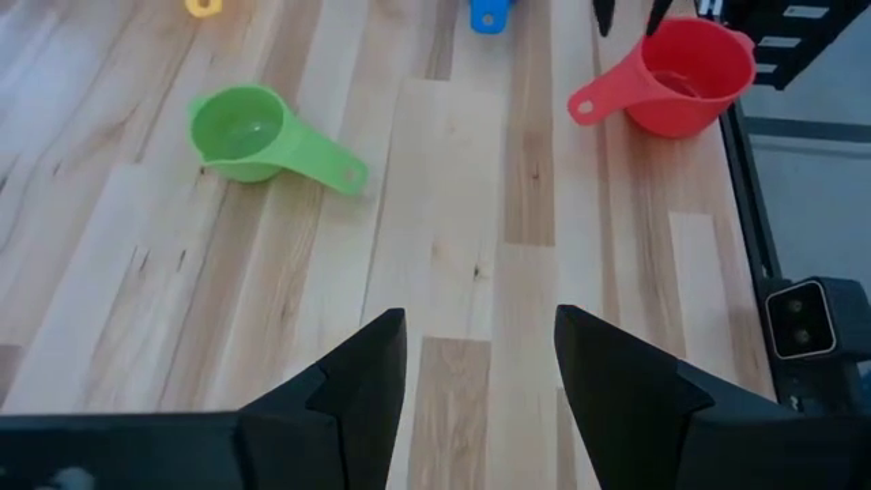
In which direction and by how much should the end effector translate sideways to align with the red measuring cup, in mm? A rough figure will do.
194 right
How far is it, along the gripper's heading, from the fingertips to the red measuring cup, in mm? A rough figure will do. Just the number.
297
